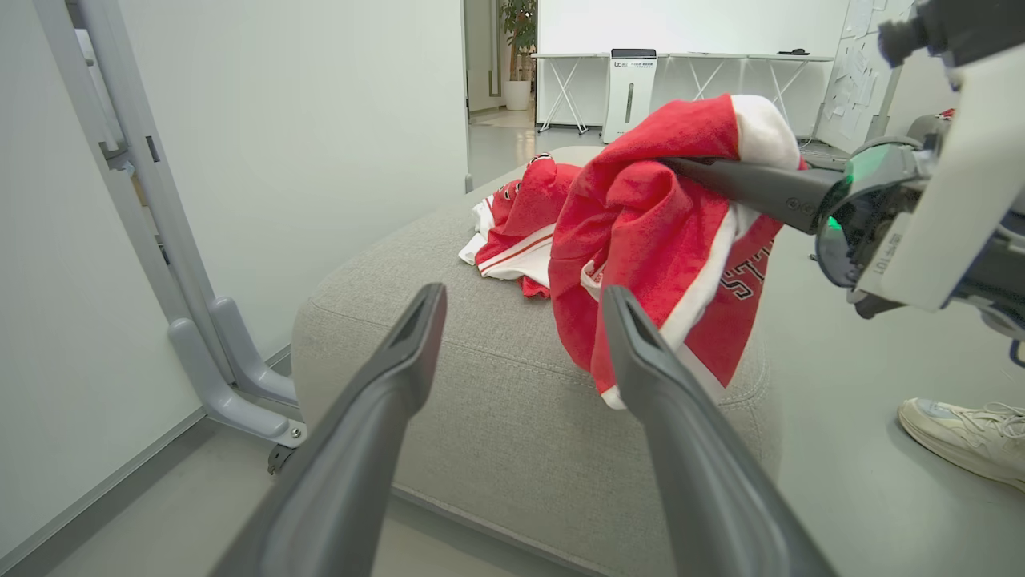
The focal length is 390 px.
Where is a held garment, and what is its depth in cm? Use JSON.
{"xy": [657, 240], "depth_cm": 17.3}
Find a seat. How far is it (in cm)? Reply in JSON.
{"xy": [480, 385], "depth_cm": 35.4}
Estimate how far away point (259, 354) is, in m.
0.658
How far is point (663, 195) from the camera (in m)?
0.175
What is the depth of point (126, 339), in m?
0.491
